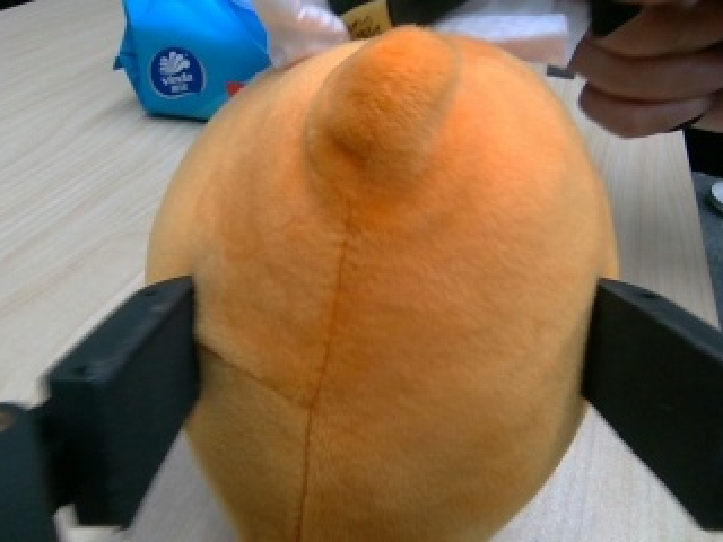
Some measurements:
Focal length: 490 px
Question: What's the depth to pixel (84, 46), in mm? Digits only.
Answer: 397

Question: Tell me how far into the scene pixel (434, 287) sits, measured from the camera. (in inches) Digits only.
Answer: 2.8

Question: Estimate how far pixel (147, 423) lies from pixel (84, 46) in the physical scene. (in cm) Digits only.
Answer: 43.9

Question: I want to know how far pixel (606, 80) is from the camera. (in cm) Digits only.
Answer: 16.7

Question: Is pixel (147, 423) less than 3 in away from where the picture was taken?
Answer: Yes

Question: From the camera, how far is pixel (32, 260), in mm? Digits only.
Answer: 208

